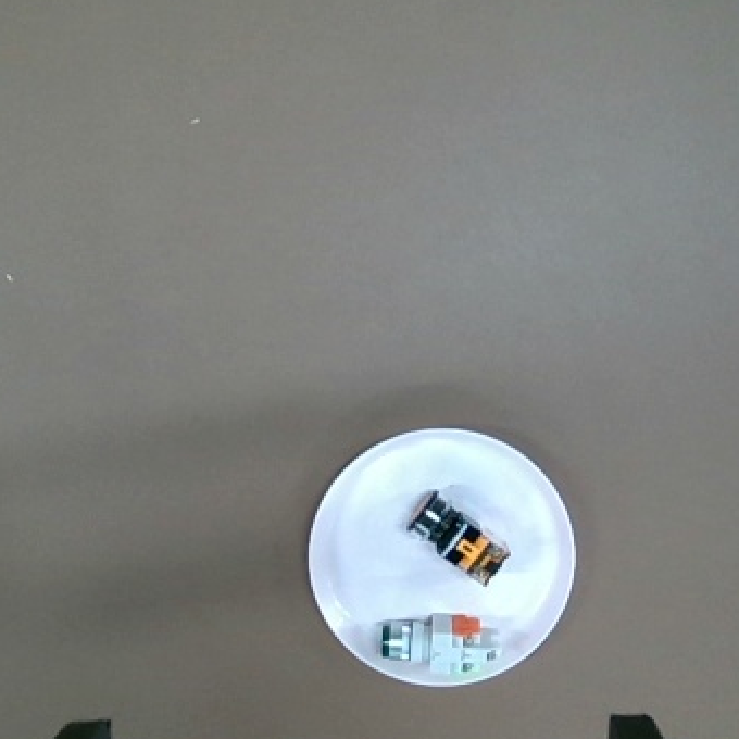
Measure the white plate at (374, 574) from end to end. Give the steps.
Real size: about 18.8 cm
Edges: (309, 557), (574, 557)
Size in the image = 574 - 309 = 265 px
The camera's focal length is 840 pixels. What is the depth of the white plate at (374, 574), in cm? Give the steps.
Distance = focal length * real size / size in the image = 840 * 18.8 / 265 = 59.6 cm
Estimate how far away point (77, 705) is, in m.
0.622
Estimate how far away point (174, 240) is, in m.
0.578
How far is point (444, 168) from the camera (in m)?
0.572
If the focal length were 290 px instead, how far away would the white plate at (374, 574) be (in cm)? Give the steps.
Distance = focal length * real size / size in the image = 290 * 18.8 / 265 = 20.6 cm
